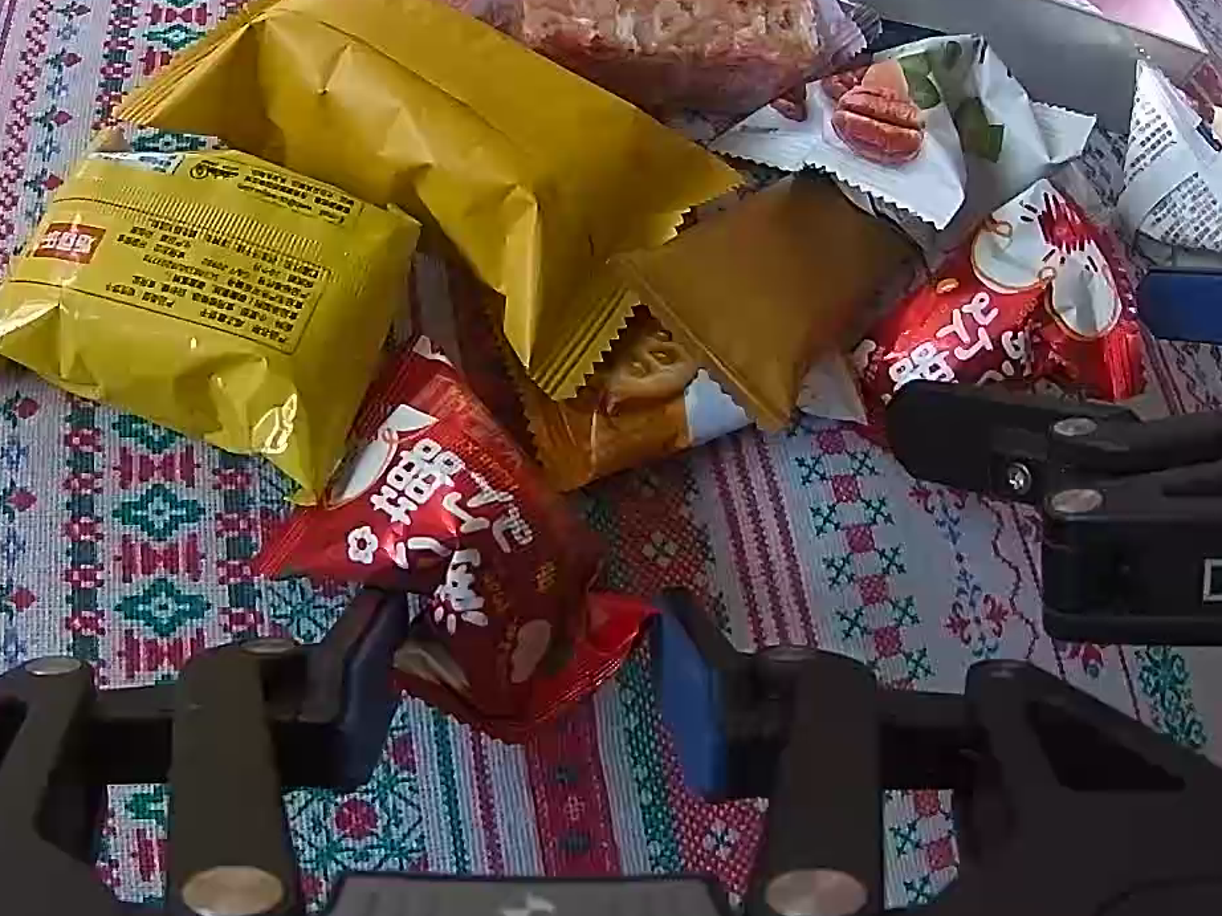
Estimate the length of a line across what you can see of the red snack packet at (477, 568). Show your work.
Actual size ≈ 5.3 cm
Edge pixels: (346, 459), (607, 676)
Apparent size = √((607 - 346)² + (676 - 459)²) = 339 px
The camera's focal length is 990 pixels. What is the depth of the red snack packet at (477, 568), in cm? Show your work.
Distance = focal length · actual size / apparent size = 990 · 5.3 / 339 = 15.5 cm
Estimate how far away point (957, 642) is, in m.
0.186
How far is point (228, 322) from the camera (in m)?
0.158
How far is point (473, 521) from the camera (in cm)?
14.1
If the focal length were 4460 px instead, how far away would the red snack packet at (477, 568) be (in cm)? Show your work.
Distance = focal length · actual size / apparent size = 4460 · 5.3 / 339 = 69.7 cm
